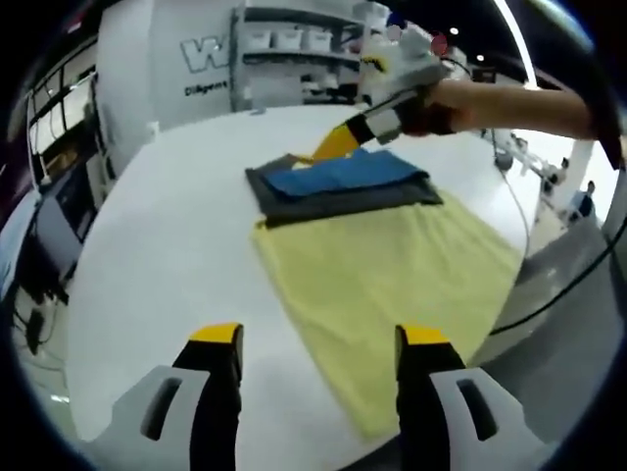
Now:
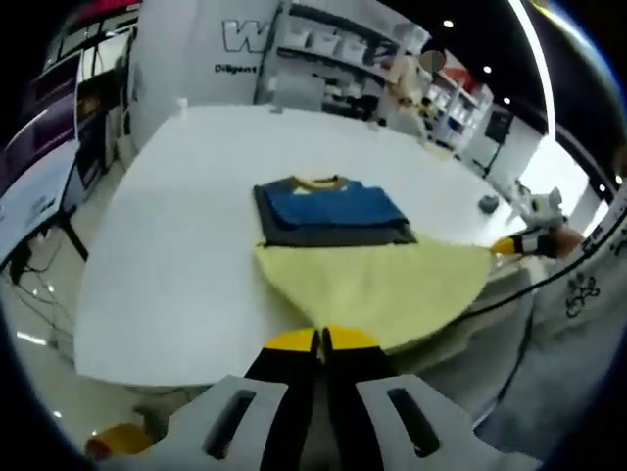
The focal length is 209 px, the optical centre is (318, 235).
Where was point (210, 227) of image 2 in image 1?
[244, 298]
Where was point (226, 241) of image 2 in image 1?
[262, 313]
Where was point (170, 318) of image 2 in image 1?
hidden
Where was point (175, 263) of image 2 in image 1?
hidden
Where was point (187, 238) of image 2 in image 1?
[222, 309]
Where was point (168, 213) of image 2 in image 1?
[199, 282]
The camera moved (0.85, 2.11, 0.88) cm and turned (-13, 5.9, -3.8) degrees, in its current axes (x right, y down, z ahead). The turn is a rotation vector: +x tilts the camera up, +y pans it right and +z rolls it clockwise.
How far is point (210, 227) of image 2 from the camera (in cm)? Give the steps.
In image 1: (244, 298)
Lens distortion: too large to triangulate
Depth by eye ≈ 18.0 cm
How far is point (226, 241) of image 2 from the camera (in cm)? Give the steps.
In image 1: (262, 313)
Lens distortion: too large to triangulate
Depth by eye ≈ 17.6 cm
